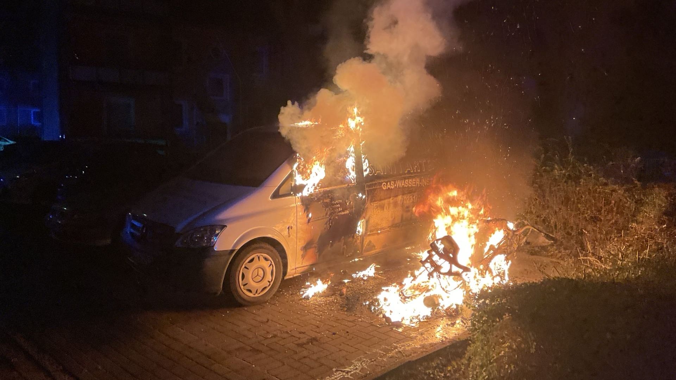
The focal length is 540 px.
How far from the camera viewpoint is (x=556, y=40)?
9172mm

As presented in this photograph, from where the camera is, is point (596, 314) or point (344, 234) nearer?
point (596, 314)

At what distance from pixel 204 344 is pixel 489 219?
139 inches

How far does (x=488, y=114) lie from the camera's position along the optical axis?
818cm

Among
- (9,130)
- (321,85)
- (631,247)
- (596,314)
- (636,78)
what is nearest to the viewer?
(596,314)

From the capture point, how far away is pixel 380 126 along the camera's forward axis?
681 cm

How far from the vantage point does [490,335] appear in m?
4.03

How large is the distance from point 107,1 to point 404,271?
76.0 ft

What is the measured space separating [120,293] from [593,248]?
18.5 feet

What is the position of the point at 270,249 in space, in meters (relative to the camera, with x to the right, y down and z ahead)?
(-0.76, 0.67, 6.06)

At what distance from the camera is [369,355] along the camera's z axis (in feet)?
15.9

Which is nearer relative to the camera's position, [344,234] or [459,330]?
[459,330]

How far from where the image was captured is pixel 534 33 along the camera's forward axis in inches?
353

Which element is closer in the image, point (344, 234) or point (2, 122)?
point (344, 234)

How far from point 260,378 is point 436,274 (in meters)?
2.43

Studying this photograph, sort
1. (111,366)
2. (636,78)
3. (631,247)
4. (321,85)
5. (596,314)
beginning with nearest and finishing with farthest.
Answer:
(596,314)
(111,366)
(631,247)
(636,78)
(321,85)

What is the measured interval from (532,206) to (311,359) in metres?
3.91

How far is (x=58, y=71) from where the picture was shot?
79.7 feet

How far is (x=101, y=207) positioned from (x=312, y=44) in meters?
17.2

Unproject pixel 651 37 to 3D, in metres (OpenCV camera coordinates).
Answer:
(5.39, -2.62, 9.32)

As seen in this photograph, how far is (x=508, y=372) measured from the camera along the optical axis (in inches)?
142

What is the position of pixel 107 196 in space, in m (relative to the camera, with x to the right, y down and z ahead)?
(-3.39, 0.10, 7.98)

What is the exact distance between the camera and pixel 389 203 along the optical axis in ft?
23.4
